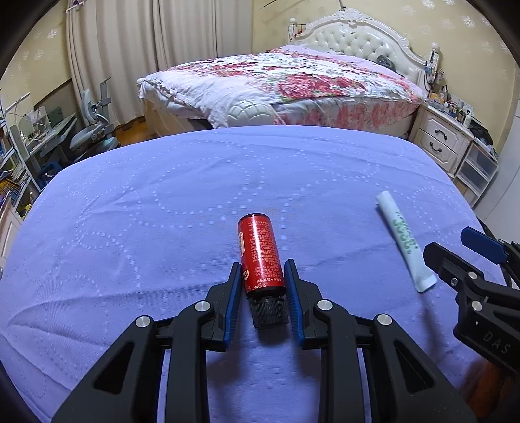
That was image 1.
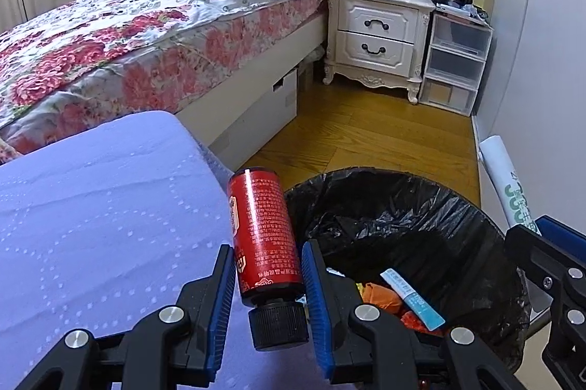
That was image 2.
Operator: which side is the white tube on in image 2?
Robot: right
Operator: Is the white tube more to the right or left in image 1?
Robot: right
